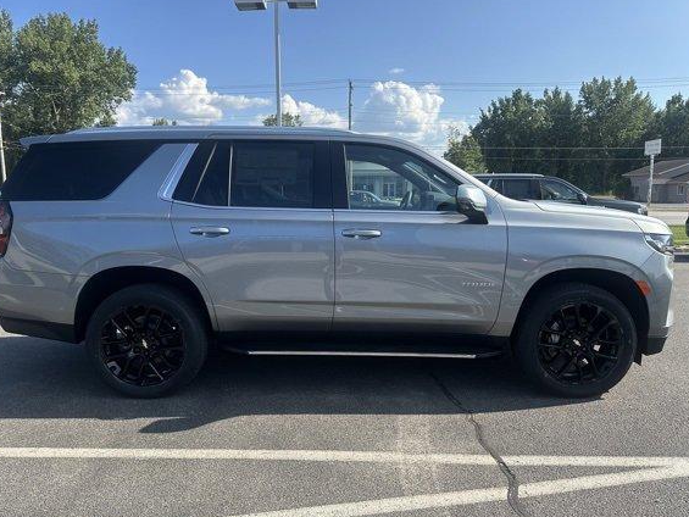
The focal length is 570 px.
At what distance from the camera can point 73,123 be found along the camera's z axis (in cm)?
5709

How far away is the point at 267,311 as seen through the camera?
4177mm

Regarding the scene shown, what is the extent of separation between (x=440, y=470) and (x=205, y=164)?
269 cm

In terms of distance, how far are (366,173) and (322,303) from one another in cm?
103

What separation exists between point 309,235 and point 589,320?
2.18m

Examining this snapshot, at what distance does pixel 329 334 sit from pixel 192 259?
116 cm

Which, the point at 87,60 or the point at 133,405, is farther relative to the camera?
the point at 87,60

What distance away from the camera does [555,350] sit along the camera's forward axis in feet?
14.1

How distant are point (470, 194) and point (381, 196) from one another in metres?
0.68

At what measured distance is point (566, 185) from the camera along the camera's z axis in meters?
14.1

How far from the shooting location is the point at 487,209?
4132 mm

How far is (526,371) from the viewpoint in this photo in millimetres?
4304

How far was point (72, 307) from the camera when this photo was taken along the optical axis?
416 cm

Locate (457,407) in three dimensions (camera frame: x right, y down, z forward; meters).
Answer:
(0.84, 1.10, 4.19)

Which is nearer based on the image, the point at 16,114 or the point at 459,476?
the point at 459,476

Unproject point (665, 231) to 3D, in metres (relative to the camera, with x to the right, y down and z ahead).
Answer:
(2.43, -0.21, 4.33)

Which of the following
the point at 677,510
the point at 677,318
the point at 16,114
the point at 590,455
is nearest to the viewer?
the point at 677,510

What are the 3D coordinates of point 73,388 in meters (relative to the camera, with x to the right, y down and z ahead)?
(-2.17, 1.04, 4.50)

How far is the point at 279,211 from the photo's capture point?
162 inches

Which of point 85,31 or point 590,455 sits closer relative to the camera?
point 590,455

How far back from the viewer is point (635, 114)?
253 ft

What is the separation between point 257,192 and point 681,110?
304 feet

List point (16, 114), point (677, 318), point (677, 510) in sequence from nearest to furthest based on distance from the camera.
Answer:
point (677, 510), point (677, 318), point (16, 114)
